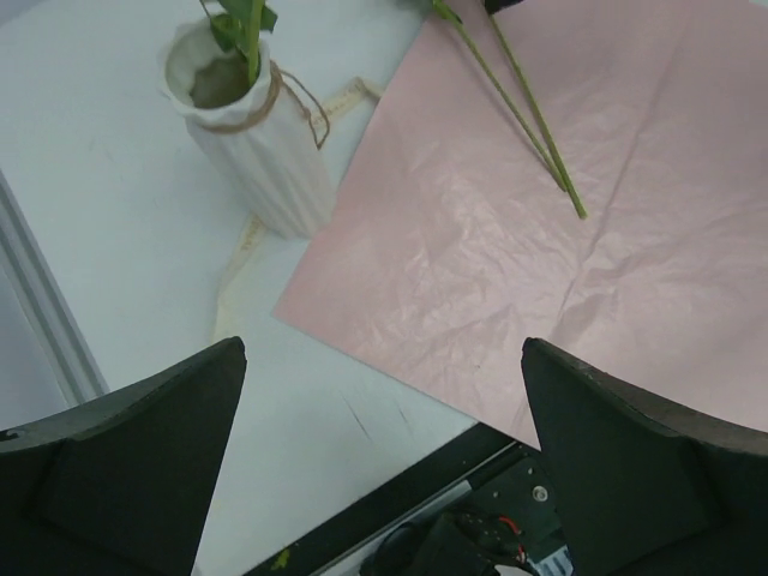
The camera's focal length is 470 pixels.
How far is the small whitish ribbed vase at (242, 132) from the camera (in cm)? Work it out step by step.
True size ~ 7.2 cm
Endpoints: (207, 156), (295, 98)
Size in pixels = sqrt((295 - 207)**2 + (156 - 98)**2) = 105 px
Depth = focal length * true size / size in pixels = 470 * 7.2 / 105 = 32.2 cm
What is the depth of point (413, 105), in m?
0.520
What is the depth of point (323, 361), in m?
0.482
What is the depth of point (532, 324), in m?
0.478
